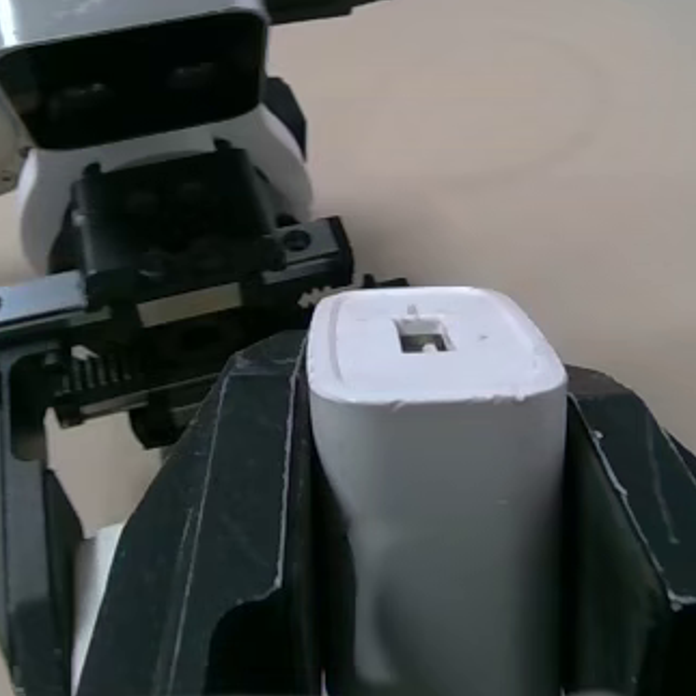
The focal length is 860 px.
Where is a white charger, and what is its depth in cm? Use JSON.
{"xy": [434, 382], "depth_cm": 7.0}
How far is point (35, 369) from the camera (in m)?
0.161
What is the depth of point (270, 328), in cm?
17.2
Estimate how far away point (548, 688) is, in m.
0.073
